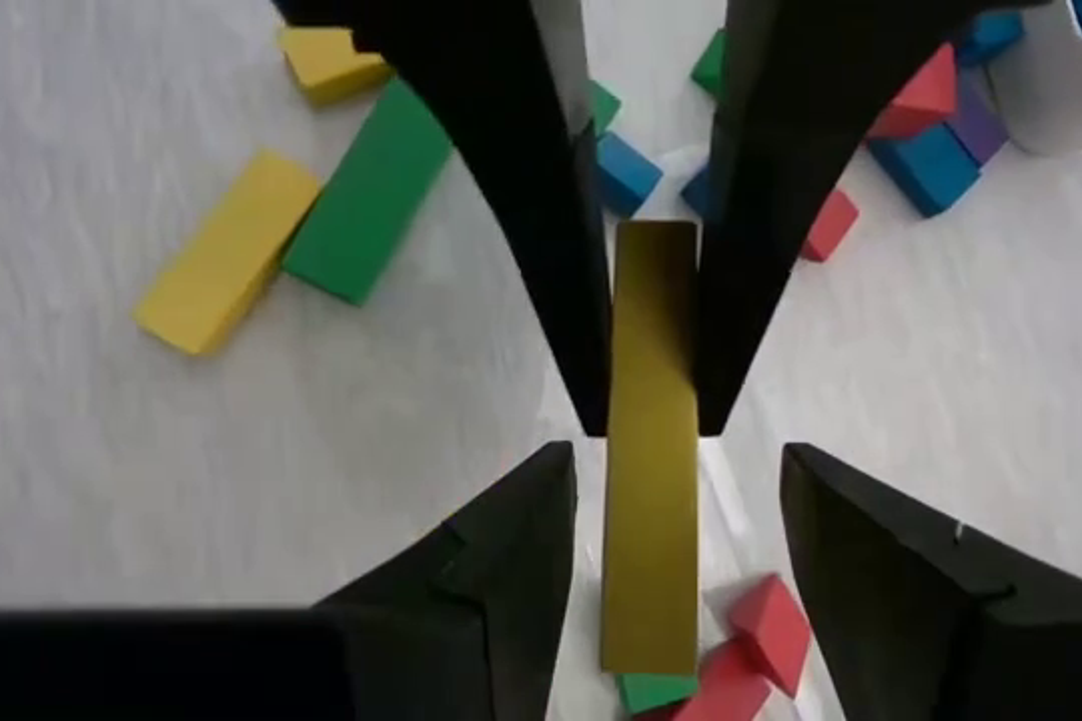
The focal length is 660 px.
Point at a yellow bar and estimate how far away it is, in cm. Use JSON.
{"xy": [229, 253], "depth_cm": 22.8}
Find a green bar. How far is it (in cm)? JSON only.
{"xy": [367, 191], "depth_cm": 24.0}
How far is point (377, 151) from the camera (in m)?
0.242
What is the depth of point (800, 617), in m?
0.275
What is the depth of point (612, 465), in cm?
10.8
